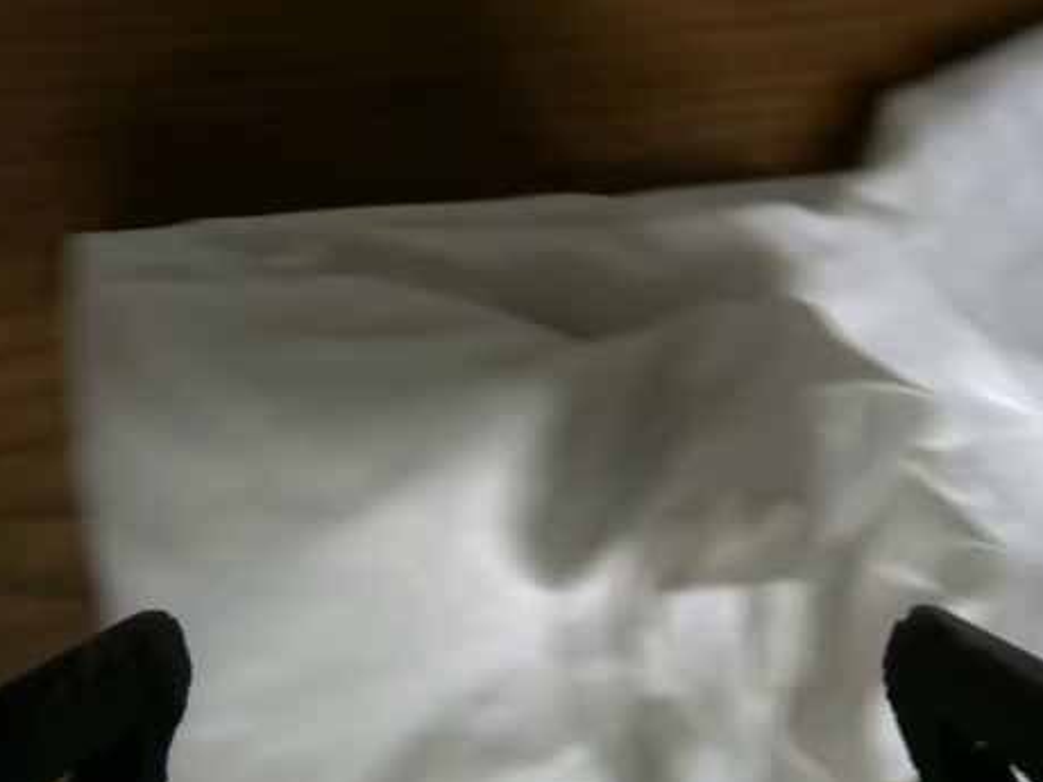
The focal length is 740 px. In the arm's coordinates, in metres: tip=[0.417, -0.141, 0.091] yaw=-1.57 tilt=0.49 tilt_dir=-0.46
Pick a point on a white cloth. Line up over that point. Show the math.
White cloth: at (527, 513)
Where the gripper would land: (454, 516)
Gap right in the image ≈ 0.017 m
Gap up in the image ≈ 0.001 m
Image right, in the arm's axes = (cos(yaw), sin(yaw)) = (cos(-1.57), sin(-1.57)) = (0.001, -1.000)
Image up, in the arm's axes = (-sin(yaw), cos(yaw)) = (1.000, 0.001)
Move = gap right × image right + gap up × image up = 0.017 × (0.001, -1.000) + 0.001 × (1.000, 0.001) = (0.001, -0.017) m
New position = tip + move = (0.417, -0.141) + (0.001, -0.017) = (0.418, -0.158) m
Length of the move = √(0.001² + (-0.017)²) = 0.017 m
Lined up to begin with (within 0.02 m)? 0.017 < 0.02, so yes
